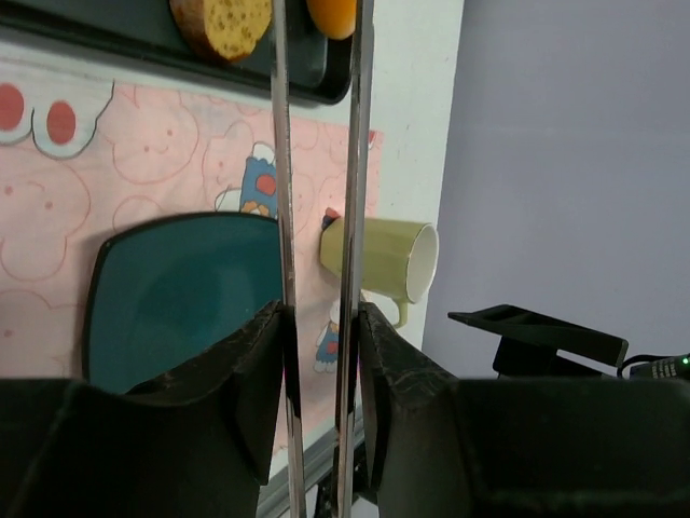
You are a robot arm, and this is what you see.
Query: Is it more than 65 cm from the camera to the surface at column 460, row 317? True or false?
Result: false
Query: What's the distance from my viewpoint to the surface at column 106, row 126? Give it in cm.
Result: The surface at column 106, row 126 sits about 25.1 cm away.
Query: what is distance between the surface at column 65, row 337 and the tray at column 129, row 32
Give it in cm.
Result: Around 18.7 cm, point to point.
